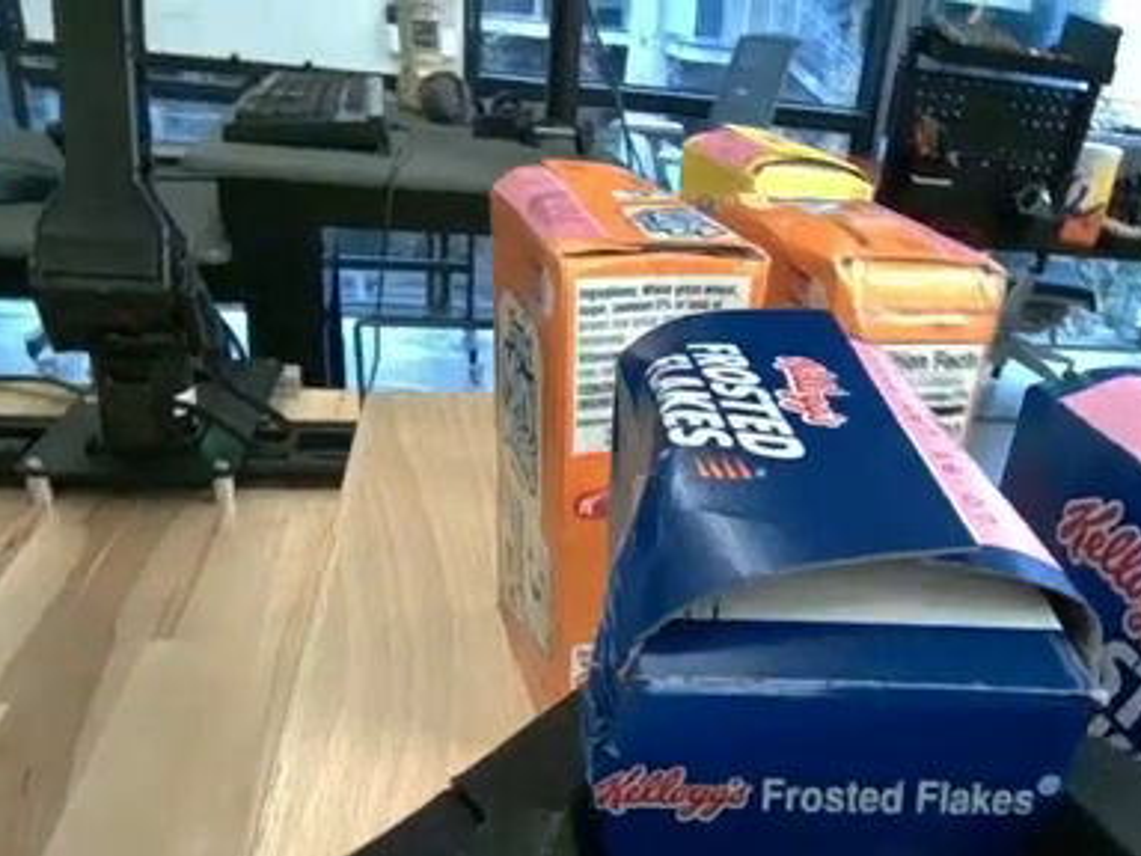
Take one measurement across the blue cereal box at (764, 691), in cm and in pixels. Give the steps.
Real size ≈ 3.7 cm
Edge pixels: (586, 691), (1089, 691)
Size in pixels = 1089 − 586 = 503 px
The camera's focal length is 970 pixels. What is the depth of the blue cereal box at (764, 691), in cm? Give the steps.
Depth = focal length × real size ÷ size in pixels = 970 × 3.7 ÷ 503 = 7.1 cm
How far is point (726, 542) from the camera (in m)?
0.072
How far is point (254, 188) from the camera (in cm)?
91.7
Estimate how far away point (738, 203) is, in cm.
23.6
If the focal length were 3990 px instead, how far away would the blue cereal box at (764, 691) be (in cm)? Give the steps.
Depth = focal length × real size ÷ size in pixels = 3990 × 3.7 ÷ 503 = 29.3 cm
